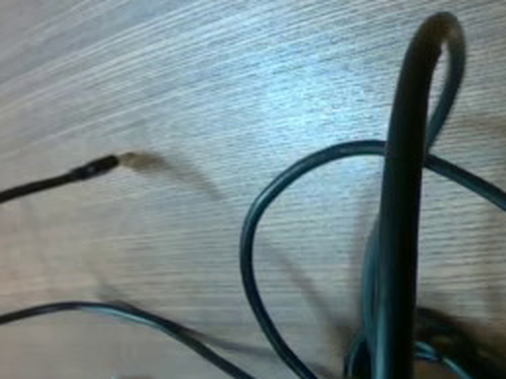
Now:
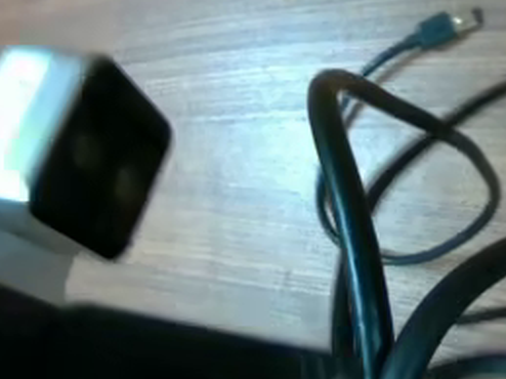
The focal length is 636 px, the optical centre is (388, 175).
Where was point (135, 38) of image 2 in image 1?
out of view
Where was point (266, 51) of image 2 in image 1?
[27, 77]
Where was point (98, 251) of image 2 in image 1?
moved
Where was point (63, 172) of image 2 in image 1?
moved
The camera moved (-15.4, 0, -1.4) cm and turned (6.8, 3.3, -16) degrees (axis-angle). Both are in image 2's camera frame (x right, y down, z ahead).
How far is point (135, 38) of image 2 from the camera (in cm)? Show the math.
In image 1: out of view, so can't triangulate
Estimated depth: about 46.9 cm
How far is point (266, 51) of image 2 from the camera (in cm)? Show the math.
In image 1: (27, 77)
Lens distortion: small
With the camera's turn undone = (27, 77) rotated by (-6.8, -3.3, 16) degrees = (17, 49)
Parallax in x = 17 - 266 = -249 px
Pixels from centre = 17 - 388 = -371 px
Depth = (focal length * move right - pixels from centre * move ahead) / parallax = (636 * (-15.4) - (-371) * (-1.4)) / (-249) = (-9794.4 - 519.4) / (-249) = -10313.8 / (-249) = 41.4 cm
